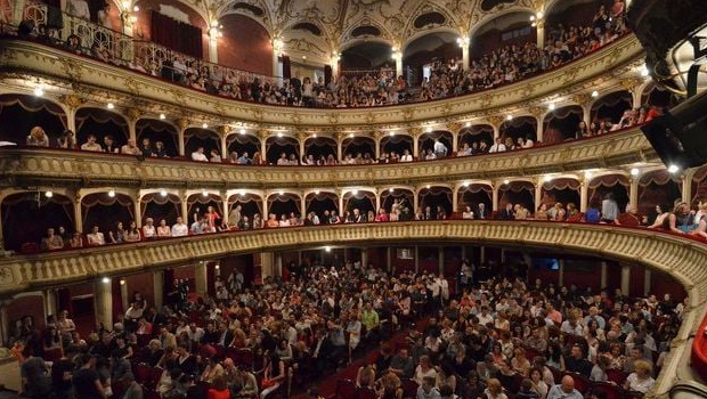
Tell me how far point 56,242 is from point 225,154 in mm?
8269

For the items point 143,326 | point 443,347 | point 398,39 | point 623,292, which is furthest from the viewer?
point 398,39

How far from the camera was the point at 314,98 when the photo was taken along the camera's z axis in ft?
69.9

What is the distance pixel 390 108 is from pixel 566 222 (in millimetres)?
10668

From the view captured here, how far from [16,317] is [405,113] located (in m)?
17.8

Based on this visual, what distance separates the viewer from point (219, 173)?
1659cm

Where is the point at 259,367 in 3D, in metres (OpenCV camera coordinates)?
(-1.99, 3.56, 8.20)

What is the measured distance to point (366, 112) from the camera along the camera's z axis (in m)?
21.0

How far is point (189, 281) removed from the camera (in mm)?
17463

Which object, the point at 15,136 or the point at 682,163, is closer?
the point at 682,163

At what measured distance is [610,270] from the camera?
15.0 m

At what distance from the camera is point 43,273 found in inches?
390

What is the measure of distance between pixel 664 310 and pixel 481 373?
6661 mm

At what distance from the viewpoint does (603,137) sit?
1223 centimetres

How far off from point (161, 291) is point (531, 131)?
59.2 ft

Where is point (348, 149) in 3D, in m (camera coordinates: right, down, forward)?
(-0.30, -2.91, 22.69)

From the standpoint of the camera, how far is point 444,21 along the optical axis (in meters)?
22.2

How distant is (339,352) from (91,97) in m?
11.4

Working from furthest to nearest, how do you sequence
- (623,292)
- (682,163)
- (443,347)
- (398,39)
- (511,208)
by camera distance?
(398,39) → (511,208) → (623,292) → (443,347) → (682,163)

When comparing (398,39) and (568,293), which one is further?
(398,39)

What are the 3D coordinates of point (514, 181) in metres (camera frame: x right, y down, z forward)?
(7.34, -0.81, 17.64)

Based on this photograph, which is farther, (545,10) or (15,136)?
(545,10)

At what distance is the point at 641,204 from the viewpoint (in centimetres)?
1370
